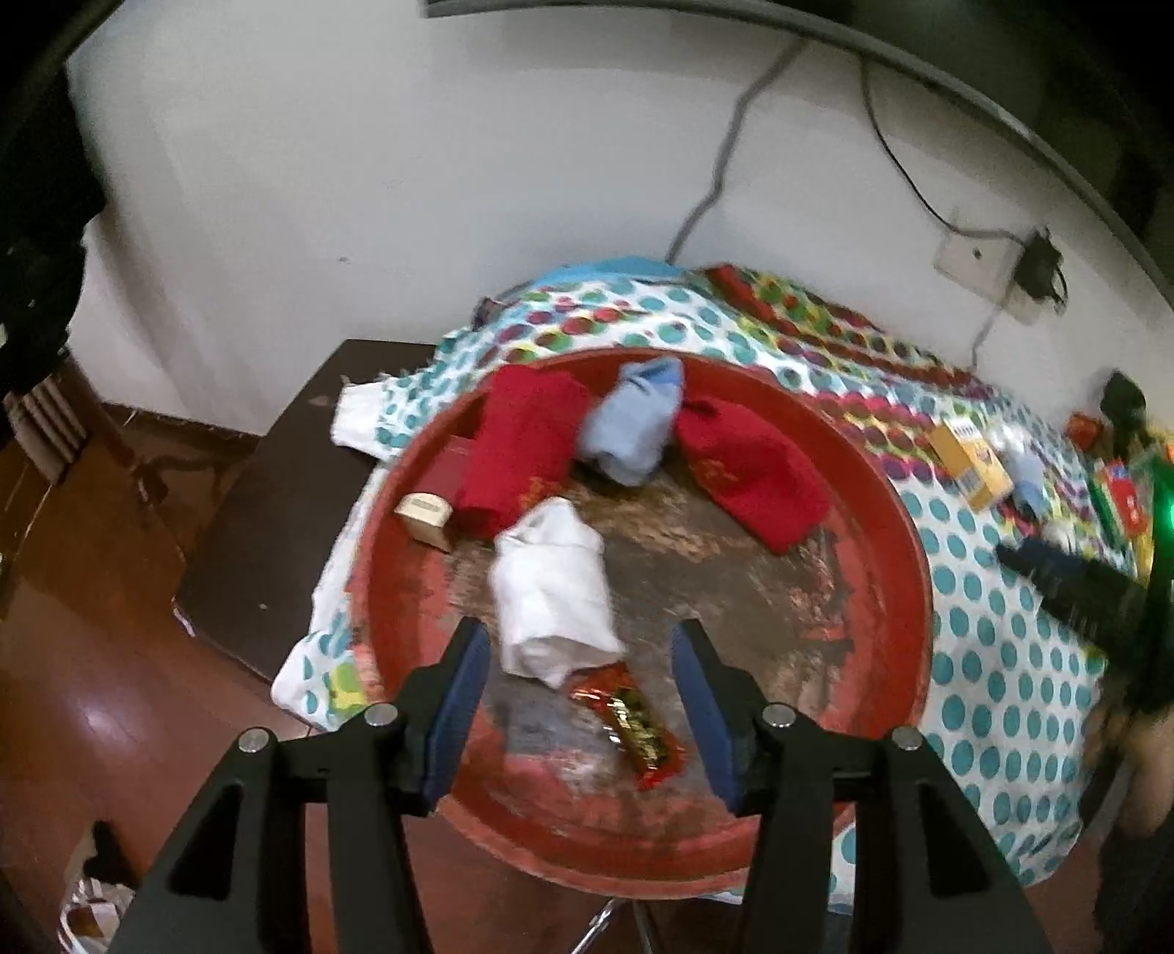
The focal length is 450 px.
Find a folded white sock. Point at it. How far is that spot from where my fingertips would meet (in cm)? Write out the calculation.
Where the fingertips would meet: at (578, 624), depth ~ 13.1 cm
Folded white sock: at (551, 595), depth ~ 18.4 cm
Forward = object depth - fingertip depth = 18.4 - 13.1 = 5.3 cm
Right of the fingertips ~ -1.1 cm
Down from the fingertips ~ 0.2 cm
Distance = sqrt(forward**2 + right**2 + down**2) = sqrt(5.3**2 + (-1.1)**2 + 0.2**2) = 5.4 cm
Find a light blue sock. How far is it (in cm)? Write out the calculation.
Position in the image: (634, 430)
Opposite edges: (600, 400), (672, 431)
Apparent size = sqrt((672 - 600)**2 + (431 - 400)**2) = 78 px
Physical size ~ 4.6 cm
Distance from the camera = focal length * physical size / apparent size = 450 * 4.6 / 78 = 26.5 cm
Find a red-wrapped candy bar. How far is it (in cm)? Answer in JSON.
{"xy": [630, 722], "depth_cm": 18.4}
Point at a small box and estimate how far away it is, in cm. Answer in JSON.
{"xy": [430, 514], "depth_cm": 23.0}
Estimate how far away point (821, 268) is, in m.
0.376
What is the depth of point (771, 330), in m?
0.395
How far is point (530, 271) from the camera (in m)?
0.478
